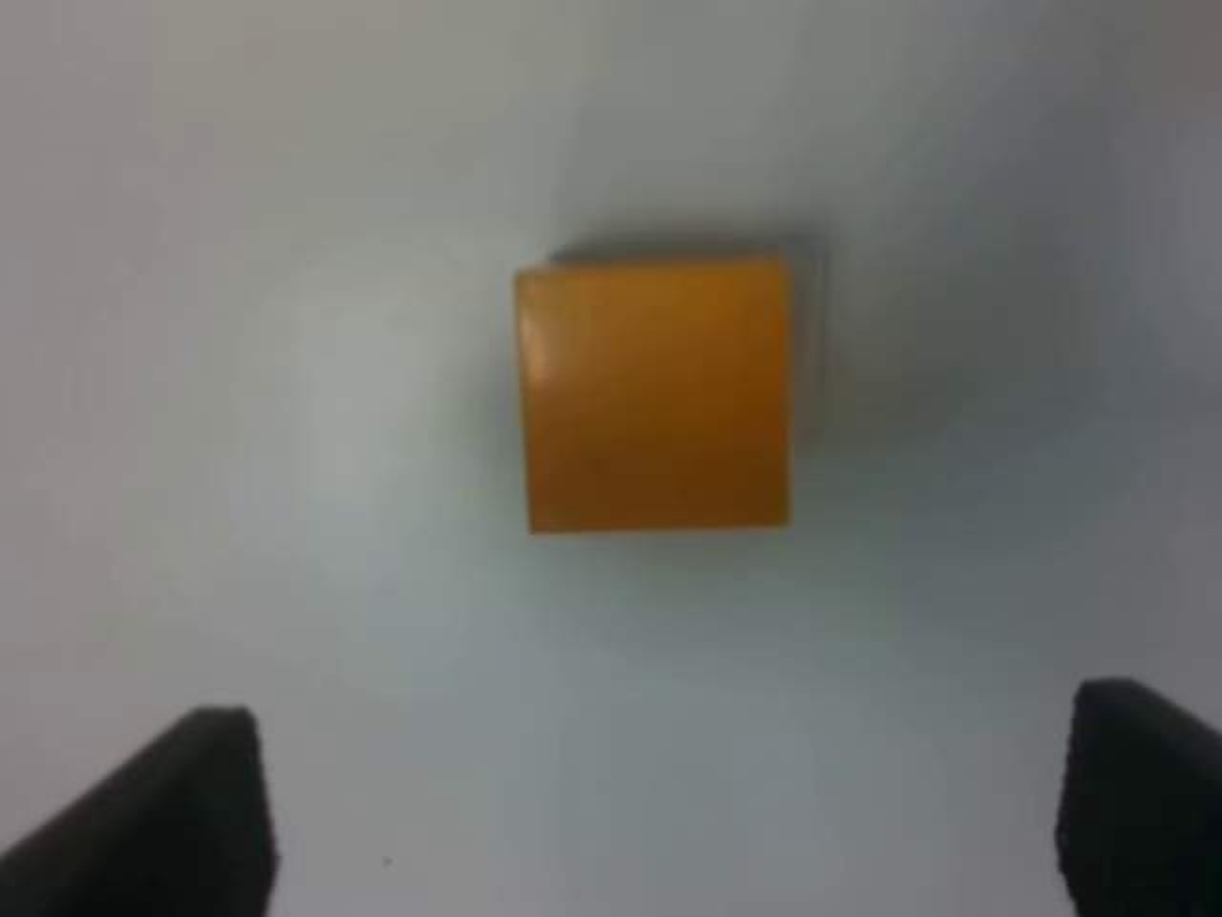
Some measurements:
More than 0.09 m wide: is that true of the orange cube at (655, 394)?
No
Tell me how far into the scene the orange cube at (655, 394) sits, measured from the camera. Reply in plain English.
The z-distance from the camera to the orange cube at (655, 394) is 0.168 m.
